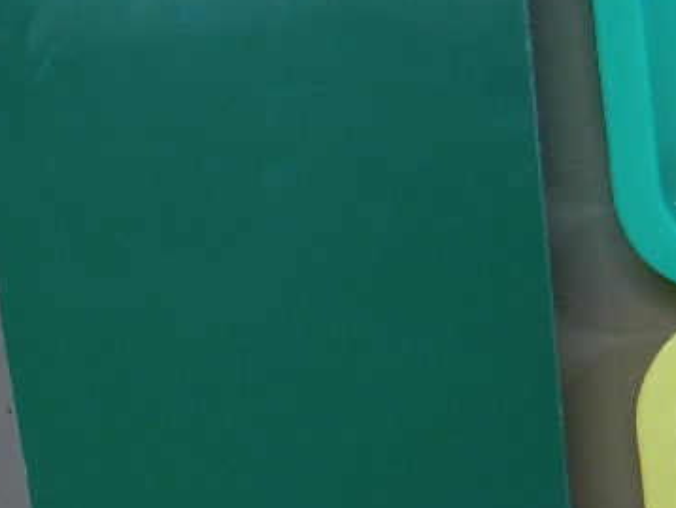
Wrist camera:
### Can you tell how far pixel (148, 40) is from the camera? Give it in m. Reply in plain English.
In camera coordinates, pixel (148, 40) has a depth of 0.225 m.

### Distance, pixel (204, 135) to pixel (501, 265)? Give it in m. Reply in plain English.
A straight line from pixel (204, 135) to pixel (501, 265) would be 0.085 m long.

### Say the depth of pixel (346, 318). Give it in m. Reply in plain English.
Pixel (346, 318) appears at a camera distance of 0.233 m.

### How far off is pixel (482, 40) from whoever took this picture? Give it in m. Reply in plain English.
Pixel (482, 40) is at a depth of 0.227 m.

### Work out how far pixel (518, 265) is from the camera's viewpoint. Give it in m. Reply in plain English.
Pixel (518, 265) has a depth from the camera of 0.233 m.

